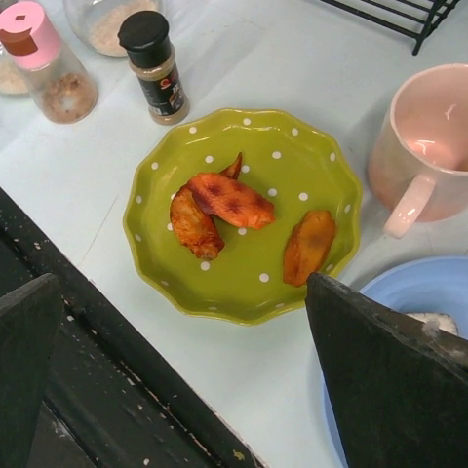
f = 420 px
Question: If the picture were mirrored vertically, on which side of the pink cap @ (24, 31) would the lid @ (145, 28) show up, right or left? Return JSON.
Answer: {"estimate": "right"}

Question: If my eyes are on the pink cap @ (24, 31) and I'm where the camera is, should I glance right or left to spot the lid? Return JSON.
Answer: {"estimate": "right"}

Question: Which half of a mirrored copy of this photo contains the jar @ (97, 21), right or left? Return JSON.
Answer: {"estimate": "right"}

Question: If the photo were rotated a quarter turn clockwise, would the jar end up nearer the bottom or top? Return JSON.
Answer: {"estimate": "top"}

